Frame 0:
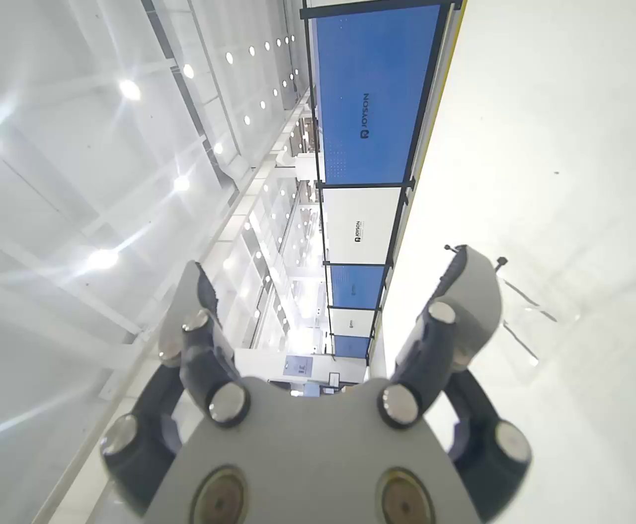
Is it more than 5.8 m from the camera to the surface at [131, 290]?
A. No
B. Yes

A

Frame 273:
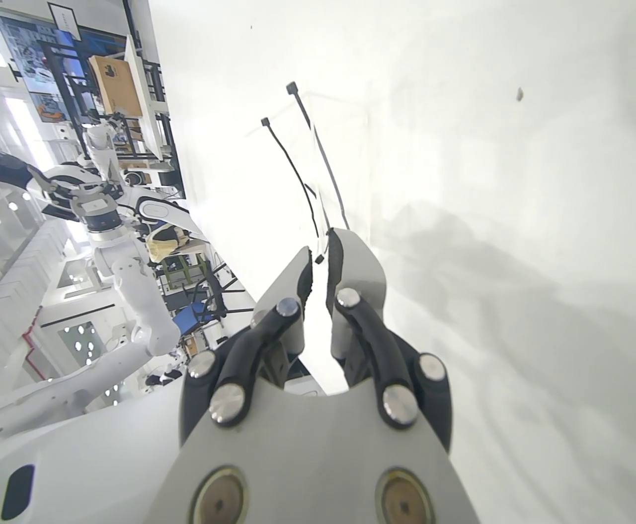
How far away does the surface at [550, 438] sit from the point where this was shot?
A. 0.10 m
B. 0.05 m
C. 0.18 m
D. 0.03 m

A

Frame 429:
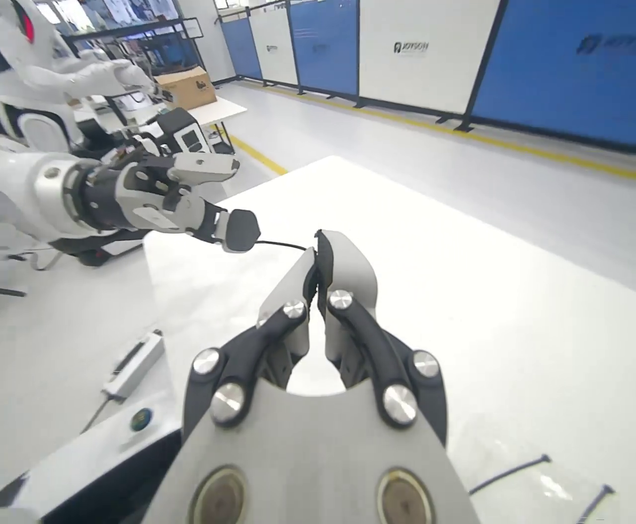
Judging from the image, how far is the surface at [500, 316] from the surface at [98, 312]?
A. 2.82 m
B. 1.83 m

B

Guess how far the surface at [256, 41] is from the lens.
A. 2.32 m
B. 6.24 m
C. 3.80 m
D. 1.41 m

C

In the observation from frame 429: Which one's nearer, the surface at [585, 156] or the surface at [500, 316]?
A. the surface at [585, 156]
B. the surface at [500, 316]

B

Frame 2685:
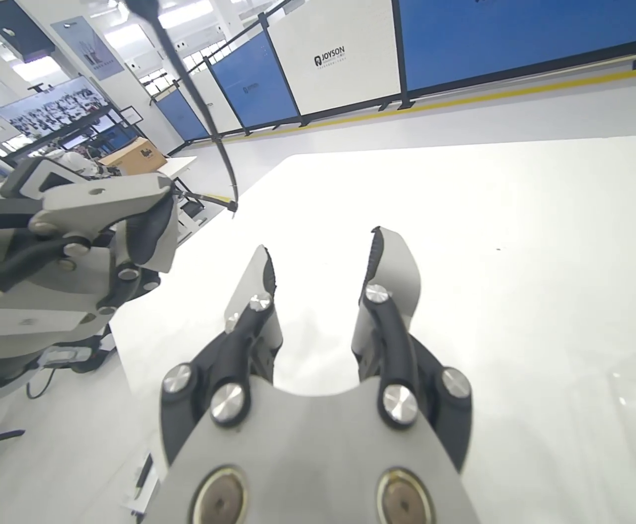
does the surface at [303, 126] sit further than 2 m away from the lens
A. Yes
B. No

A

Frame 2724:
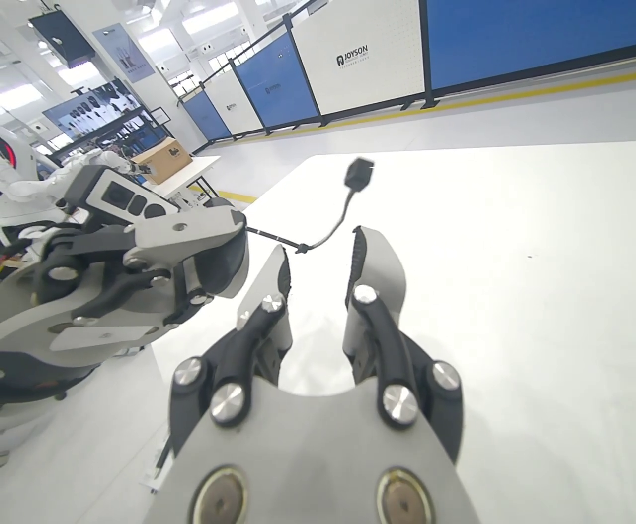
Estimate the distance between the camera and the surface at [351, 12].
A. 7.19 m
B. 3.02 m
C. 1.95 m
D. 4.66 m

C

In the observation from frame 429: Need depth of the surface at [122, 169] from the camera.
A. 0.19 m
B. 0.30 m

A

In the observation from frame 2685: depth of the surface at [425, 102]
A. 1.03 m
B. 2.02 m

B

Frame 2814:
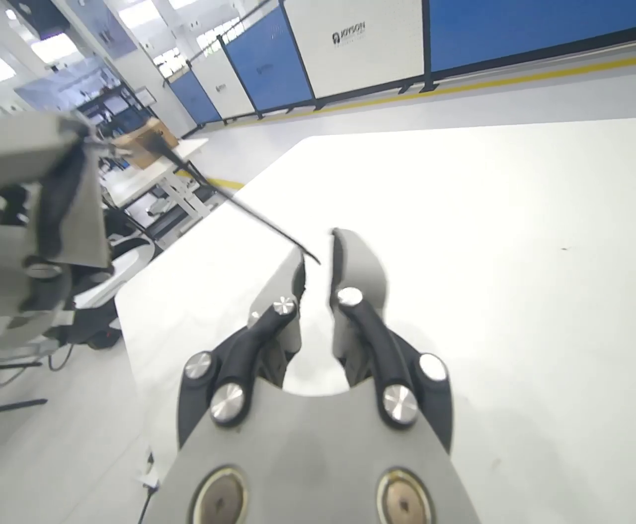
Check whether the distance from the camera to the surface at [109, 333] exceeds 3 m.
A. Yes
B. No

B

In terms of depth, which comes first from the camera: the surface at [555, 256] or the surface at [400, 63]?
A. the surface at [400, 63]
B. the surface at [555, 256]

B

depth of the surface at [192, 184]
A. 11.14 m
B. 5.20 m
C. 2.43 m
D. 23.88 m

C

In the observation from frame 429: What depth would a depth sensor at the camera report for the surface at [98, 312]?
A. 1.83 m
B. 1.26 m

B

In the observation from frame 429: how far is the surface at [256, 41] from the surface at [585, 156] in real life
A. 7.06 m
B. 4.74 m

B

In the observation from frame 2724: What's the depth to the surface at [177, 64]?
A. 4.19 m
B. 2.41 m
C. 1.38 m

A

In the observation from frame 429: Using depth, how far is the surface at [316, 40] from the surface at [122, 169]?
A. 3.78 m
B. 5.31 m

A

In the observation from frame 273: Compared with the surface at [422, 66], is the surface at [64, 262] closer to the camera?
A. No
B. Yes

A

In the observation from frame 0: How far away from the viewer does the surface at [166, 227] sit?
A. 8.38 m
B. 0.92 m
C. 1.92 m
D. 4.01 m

D

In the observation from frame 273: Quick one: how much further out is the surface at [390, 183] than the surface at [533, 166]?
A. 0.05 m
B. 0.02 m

A

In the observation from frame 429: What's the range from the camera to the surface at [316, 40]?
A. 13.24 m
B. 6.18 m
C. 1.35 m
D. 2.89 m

D

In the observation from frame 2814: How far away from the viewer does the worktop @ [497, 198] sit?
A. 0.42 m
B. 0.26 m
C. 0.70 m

B

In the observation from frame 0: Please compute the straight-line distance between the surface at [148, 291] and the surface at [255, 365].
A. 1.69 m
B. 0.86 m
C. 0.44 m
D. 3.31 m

D

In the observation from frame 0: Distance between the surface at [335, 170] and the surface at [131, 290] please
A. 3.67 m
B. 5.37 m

A

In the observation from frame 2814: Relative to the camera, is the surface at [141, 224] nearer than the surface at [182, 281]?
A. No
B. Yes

A

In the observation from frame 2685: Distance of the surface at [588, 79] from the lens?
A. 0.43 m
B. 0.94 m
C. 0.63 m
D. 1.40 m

D

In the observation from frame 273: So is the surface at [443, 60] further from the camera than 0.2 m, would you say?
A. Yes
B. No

B

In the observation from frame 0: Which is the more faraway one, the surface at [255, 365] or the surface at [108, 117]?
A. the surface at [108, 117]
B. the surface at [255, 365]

B

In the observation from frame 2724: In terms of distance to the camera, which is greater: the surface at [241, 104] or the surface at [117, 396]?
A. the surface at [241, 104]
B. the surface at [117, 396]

A

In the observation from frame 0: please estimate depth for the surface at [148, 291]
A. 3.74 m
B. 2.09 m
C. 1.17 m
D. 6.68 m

A

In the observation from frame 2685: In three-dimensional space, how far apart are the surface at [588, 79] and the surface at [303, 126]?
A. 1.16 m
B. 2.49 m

B

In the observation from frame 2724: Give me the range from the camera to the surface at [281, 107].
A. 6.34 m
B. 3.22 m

B

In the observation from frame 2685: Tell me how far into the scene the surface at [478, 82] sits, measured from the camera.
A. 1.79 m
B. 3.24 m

A

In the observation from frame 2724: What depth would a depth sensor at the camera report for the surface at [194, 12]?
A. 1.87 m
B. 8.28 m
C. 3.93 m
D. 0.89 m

C

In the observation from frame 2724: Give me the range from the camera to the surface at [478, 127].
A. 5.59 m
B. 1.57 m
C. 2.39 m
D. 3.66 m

B

